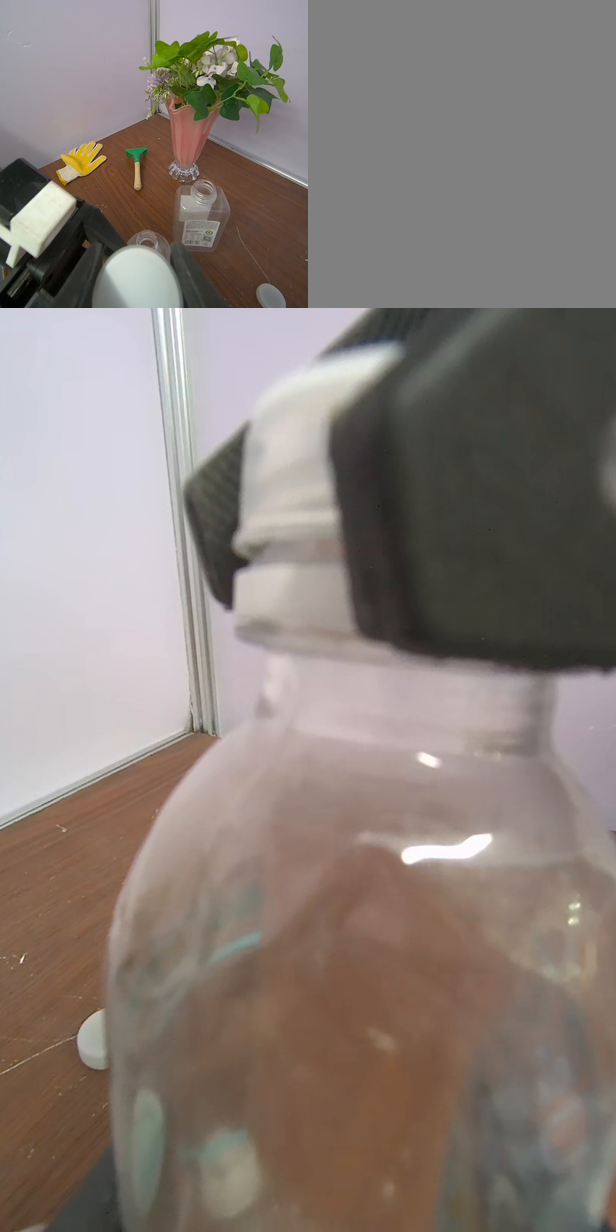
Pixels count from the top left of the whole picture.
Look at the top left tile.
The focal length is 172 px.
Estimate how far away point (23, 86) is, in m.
0.536
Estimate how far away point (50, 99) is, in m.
0.594
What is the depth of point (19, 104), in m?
0.550
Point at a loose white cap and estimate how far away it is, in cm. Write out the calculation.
Location: (270, 296)
Edge pixels: (256, 295), (283, 295)
Span in the image = 283 - 256 = 27 px
Real span ≈ 4.7 cm
Distance = focal length · real span / span in the image = 172 · 4.7 / 27 = 29.9 cm
